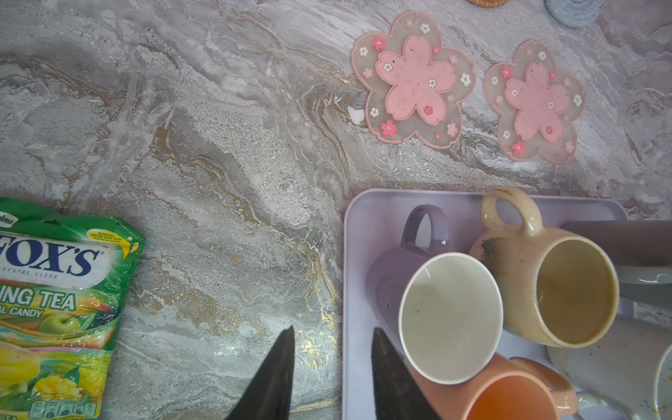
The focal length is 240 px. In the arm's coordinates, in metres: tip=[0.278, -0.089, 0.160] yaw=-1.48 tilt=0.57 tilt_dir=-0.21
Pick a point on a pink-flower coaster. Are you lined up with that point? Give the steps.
Pink-flower coaster: at (418, 76)
Spot straight below the gripper: (303, 271)
Gap right in the image ≈ 0.133 m
Gap up in the image ≈ 0.206 m
Image right, in the arm's axes = (cos(yaw), sin(yaw)) = (cos(-1.48), sin(-1.48)) = (0.091, -0.996)
Image up, in the arm's axes = (-sin(yaw), cos(yaw)) = (0.996, 0.091)
Move = gap right · image right + gap up · image up = 0.133 · (0.091, -0.996) + 0.206 · (0.996, 0.091) = (0.217, -0.114) m
New position = tip + move = (0.278, -0.089) + (0.217, -0.114) = (0.495, -0.203) m
Length of the move = √(0.217² + (-0.114)²) = 0.245 m
Lined up (within 0.02 m)? 0.245 ≥ 0.02, so no
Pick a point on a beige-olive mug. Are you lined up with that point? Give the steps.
Beige-olive mug: at (554, 273)
Spot straight below the gripper: (303, 271)
Gap right in the image ≈ 0.239 m
Gap up in the image ≈ -0.002 m
Image right, in the arm's axes = (cos(yaw), sin(yaw)) = (cos(-1.48), sin(-1.48)) = (0.091, -0.996)
Image up, in the arm's axes = (-sin(yaw), cos(yaw)) = (0.996, 0.091)
Move = gap right · image right + gap up · image up = 0.239 · (0.091, -0.996) + (-0.002) · (0.996, 0.091) = (0.020, -0.238) m
New position = tip + move = (0.278, -0.089) + (0.020, -0.238) = (0.298, -0.327) m
Length of the move = √(0.020² + (-0.238)²) = 0.239 m
Lined up (within 0.02 m)? 0.239 ≥ 0.02, so no
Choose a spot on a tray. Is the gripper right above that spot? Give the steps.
Tray: at (379, 209)
Spot straight below the gripper: (303, 271)
Gap right in the image ≈ 0.081 m
Gap up in the image ≈ 0.060 m
Image right, in the arm's axes = (cos(yaw), sin(yaw)) = (cos(-1.48), sin(-1.48)) = (0.091, -0.996)
Image up, in the arm's axes = (-sin(yaw), cos(yaw)) = (0.996, 0.091)
Move = gap right · image right + gap up · image up = 0.081 · (0.091, -0.996) + 0.060 · (0.996, 0.091) = (0.067, -0.075) m
New position = tip + move = (0.278, -0.089) + (0.067, -0.075) = (0.345, -0.164) m
Length of the move = √(0.067² + (-0.075)²) = 0.101 m
Lined up (within 0.02 m)? 0.101 ≥ 0.02, so no
